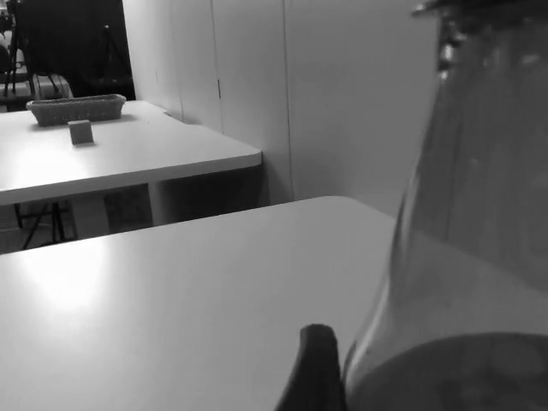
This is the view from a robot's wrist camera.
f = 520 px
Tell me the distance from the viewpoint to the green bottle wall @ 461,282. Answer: Approx. 8.8 cm
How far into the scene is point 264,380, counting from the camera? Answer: Approx. 36.0 cm
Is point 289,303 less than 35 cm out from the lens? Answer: No
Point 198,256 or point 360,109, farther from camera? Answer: Point 360,109
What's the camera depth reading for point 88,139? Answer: Approx. 130.6 cm
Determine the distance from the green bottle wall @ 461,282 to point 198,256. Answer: Approx. 50.0 cm
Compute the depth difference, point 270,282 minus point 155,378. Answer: Approx. 13.7 cm
